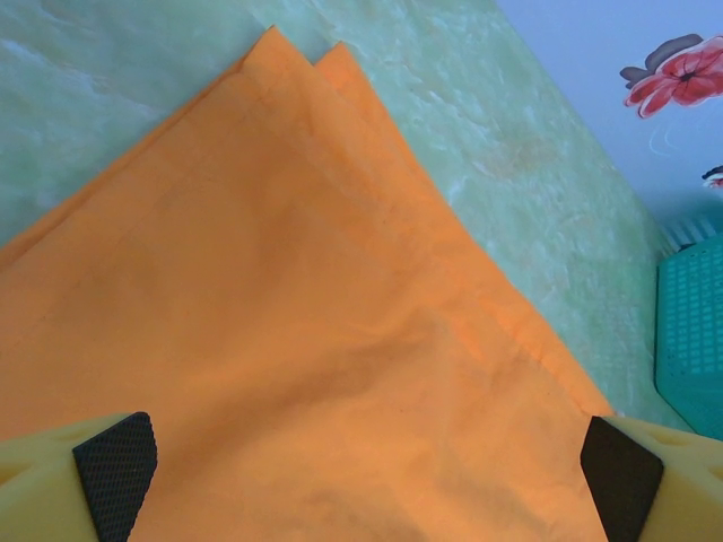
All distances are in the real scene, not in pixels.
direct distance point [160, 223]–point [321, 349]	10.2 cm
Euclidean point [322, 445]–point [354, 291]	8.4 cm
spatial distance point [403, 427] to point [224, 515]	10.8 cm
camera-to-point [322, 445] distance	23.0 cm
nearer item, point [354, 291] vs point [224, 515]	point [224, 515]
